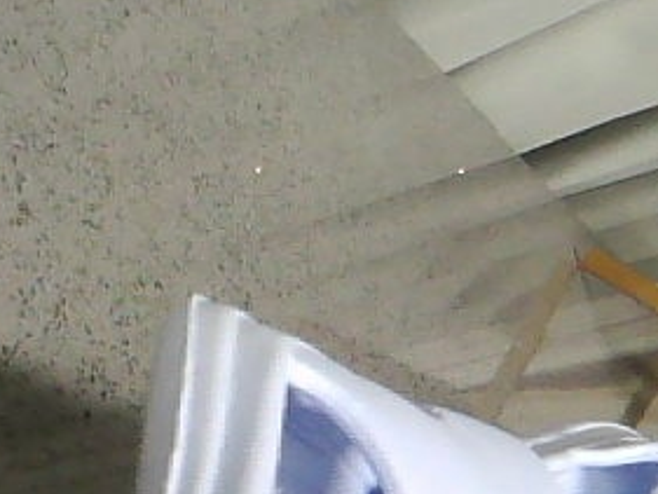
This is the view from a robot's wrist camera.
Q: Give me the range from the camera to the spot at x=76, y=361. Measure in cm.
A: 29
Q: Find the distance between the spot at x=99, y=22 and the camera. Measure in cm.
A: 35
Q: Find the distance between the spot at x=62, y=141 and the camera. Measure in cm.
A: 31
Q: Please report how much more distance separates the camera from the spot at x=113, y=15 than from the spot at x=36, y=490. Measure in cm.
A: 10
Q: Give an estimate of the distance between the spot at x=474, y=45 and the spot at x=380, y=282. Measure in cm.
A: 25
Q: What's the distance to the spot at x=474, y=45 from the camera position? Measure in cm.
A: 73
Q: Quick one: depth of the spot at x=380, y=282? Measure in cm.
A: 53
